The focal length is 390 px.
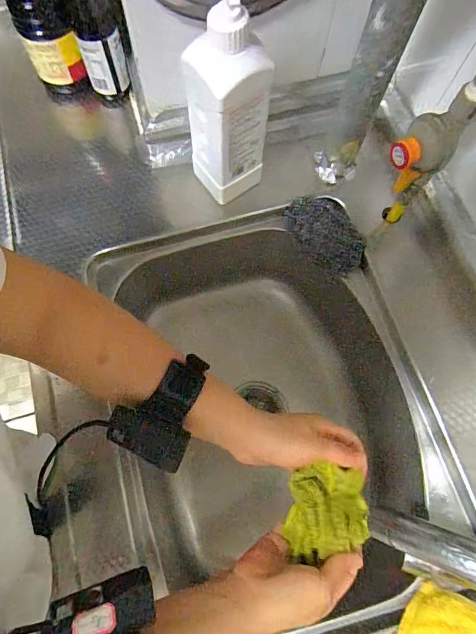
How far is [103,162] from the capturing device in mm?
781

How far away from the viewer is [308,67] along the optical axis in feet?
1.802

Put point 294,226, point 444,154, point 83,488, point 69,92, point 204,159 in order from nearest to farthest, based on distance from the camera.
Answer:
point 444,154
point 83,488
point 204,159
point 294,226
point 69,92

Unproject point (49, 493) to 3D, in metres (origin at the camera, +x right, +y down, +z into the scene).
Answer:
(-0.236, 0.217, 0.465)

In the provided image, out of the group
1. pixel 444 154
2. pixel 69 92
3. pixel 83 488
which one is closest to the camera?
pixel 444 154

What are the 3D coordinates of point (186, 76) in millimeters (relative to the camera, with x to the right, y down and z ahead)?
(-61, -272, 440)

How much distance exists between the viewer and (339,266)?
59.5cm

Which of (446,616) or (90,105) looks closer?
(446,616)

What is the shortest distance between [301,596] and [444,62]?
642 millimetres

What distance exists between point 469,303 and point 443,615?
390mm

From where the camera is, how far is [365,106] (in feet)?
1.600

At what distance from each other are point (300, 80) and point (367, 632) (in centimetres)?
69.8

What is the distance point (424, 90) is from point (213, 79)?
0.348m

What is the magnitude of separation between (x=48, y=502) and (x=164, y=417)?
24.8 centimetres

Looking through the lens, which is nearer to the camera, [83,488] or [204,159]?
[83,488]

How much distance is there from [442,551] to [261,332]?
518 mm

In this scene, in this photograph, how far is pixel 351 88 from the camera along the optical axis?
472 millimetres

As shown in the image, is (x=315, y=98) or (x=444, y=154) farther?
(x=315, y=98)

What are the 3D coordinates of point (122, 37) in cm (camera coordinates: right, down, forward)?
(-17.8, -42.4, 58.5)

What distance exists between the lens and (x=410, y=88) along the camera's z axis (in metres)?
0.583

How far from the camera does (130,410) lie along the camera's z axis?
1.109 feet

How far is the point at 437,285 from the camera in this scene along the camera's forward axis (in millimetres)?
603

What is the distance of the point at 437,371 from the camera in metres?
0.617
